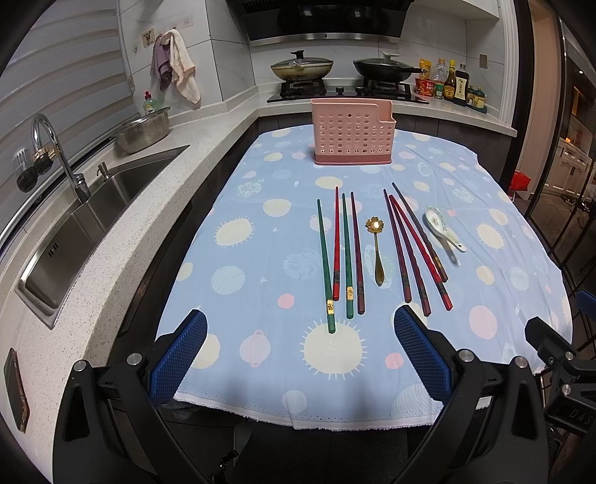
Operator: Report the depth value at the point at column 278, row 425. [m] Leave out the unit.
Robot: 0.169
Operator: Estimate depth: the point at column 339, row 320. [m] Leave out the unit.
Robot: 0.240
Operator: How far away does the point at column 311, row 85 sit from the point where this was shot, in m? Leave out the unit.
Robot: 0.960
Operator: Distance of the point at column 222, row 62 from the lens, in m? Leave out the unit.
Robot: 0.733
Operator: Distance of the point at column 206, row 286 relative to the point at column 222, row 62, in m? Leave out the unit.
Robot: 0.974
